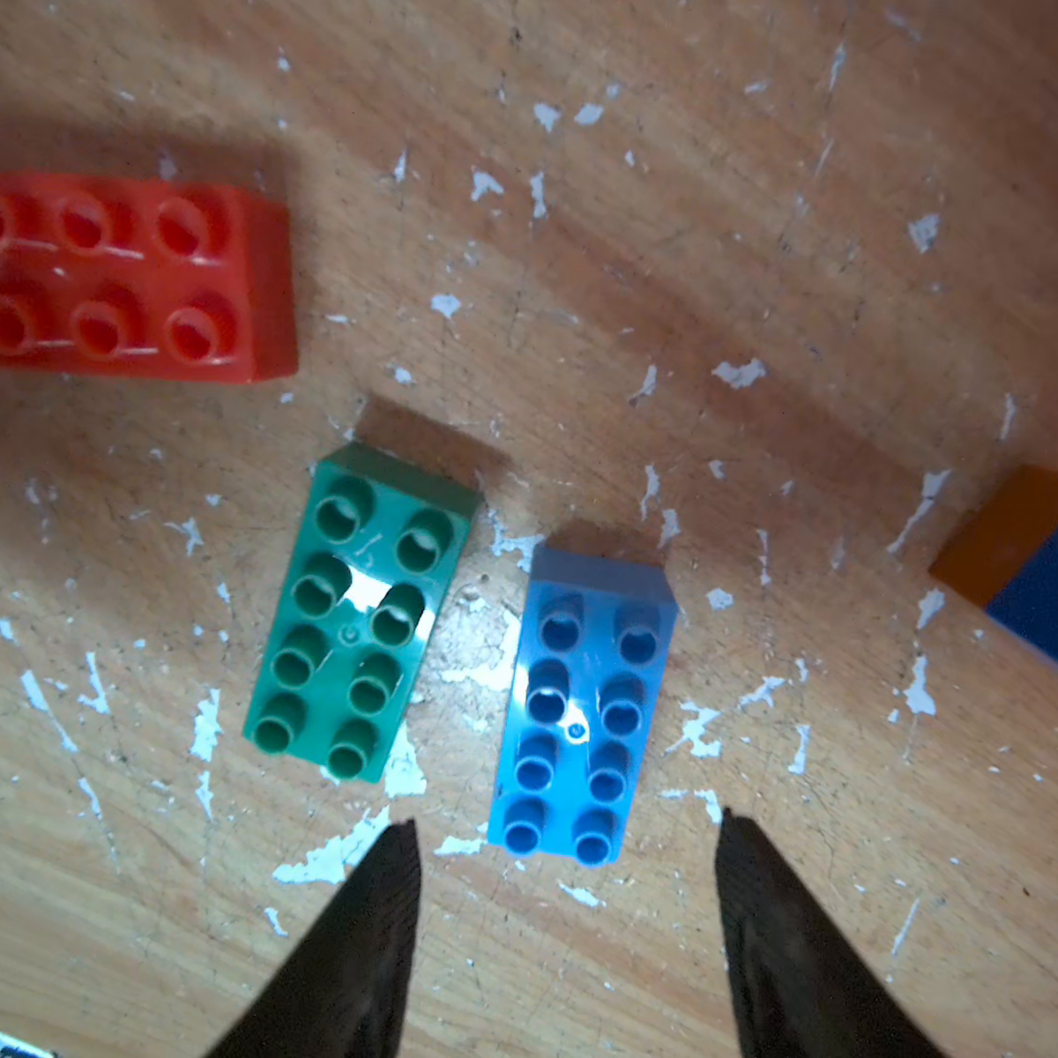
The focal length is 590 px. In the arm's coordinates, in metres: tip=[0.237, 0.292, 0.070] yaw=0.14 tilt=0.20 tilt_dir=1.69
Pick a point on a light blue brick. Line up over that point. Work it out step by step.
Light blue brick: pixel (580, 705)
Going straight down, the gripper lands at: (573, 717)
Error right in the image ≈ 0.001 m
Error up in the image ≈ 0.003 m
Image right, in the arm's axes = (cos(yaw), sin(yaw)) = (cos(0.14), sin(0.14)) = (0.990, 0.140)
Image up, in the arm's axes = (-sin(yaw), cos(yaw)) = (-0.140, 0.990)
Move = error right · image right + error up · image up = 0.001 · (0.990, 0.140) + 0.003 · (-0.140, 0.990) = (0.001, 0.003) m
Goal = tip + move = (0.237, 0.292) + (0.001, 0.003) = (0.238, 0.295) m
Length of the move = √(0.001² + 0.003²) = 0.003 m
Already lined up (within 0.02 m)? 0.003 < 0.02, so yes
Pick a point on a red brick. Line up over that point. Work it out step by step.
Red brick: pixel (79, 275)
Going straight down, the gripper lands at: (573, 717)
Error right in the image ≈ -0.088 m
Error up in the image ≈ 0.084 m
Image right, in the arm's axes = (cos(yaw), sin(yaw)) = (cos(0.14), sin(0.14)) = (0.990, 0.140)
Image up, in the arm's axes = (-sin(yaw), cos(yaw)) = (-0.140, 0.990)
Move = error right · image right + error up · image up = -0.088 · (0.990, 0.140) + 0.084 · (-0.140, 0.990) = (-0.099, 0.071) m
Goal = tip + move = (0.237, 0.292) + (-0.099, 0.071) = (0.138, 0.363) m
Length of the move = √((-0.099)² + 0.071²) = 0.122 m
Already lined up (within 0.02 m)? 0.122 ≥ 0.02, so no
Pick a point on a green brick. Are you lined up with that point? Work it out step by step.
Green brick: pixel (353, 615)
Going straight down, the gripper lands at: (573, 717)
Error right in the image ≈ -0.046 m
Error up in the image ≈ 0.024 m
Image right, in the arm's axes = (cos(yaw), sin(yaw)) = (cos(0.14), sin(0.14)) = (0.990, 0.140)
Image up, in the arm's axes = (-sin(yaw), cos(yaw)) = (-0.140, 0.990)
Move = error right · image right + error up · image up = -0.046 · (0.990, 0.140) + 0.024 · (-0.140, 0.990) = (-0.049, 0.017) m
Goal = tip + move = (0.237, 0.292) + (-0.049, 0.017) = (0.188, 0.309) m
Length of the move = √((-0.049)² + 0.017²) = 0.052 m
Lined up (within 0.02 m)? 0.052 ≥ 0.02, so no
